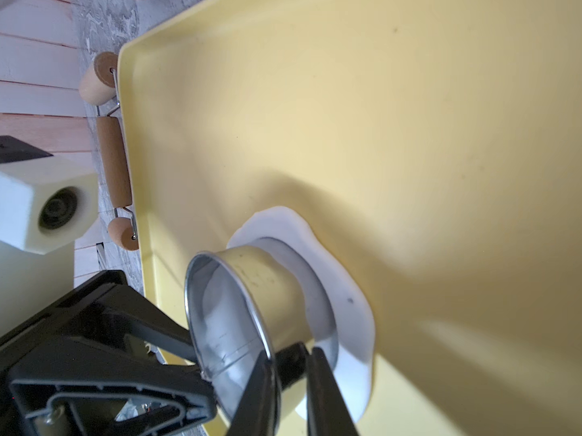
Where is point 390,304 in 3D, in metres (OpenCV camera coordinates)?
(0.034, 0.027, 0.092)

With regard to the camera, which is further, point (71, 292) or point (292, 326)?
point (71, 292)

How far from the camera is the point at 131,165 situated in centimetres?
25.6

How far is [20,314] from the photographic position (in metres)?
0.120

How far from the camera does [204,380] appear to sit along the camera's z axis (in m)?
0.120

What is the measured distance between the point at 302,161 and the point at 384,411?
0.310ft

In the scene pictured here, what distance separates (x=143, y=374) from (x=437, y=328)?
4.54 inches

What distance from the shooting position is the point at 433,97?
0.069m

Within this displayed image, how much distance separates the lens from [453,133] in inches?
2.66

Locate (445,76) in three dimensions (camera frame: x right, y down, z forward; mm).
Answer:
(39, -33, 66)

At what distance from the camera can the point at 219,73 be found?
0.443ft

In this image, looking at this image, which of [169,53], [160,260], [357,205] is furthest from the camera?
[160,260]

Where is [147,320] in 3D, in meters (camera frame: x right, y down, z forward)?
(-0.075, 0.050, 0.143)

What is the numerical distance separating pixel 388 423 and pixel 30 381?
13.4cm

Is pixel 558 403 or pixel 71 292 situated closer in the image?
pixel 558 403

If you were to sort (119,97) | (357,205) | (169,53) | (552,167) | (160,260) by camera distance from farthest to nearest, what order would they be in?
(160,260), (119,97), (169,53), (357,205), (552,167)

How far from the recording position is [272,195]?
0.124m

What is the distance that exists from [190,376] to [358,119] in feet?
0.393

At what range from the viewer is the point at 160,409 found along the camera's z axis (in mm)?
121

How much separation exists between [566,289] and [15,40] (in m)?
0.698

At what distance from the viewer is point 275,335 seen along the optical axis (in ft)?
0.287
